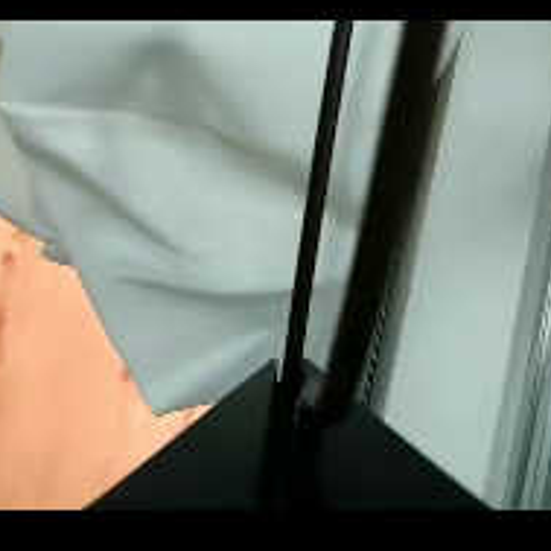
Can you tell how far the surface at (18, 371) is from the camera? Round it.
27 centimetres.
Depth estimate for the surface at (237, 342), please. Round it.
30 centimetres.
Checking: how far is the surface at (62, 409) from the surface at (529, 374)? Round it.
22 centimetres.
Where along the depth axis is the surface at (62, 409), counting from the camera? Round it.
27 centimetres.
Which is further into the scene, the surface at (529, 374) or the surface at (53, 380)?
The surface at (529, 374).
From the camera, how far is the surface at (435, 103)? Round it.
33 centimetres.
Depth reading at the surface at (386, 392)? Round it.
32 centimetres.
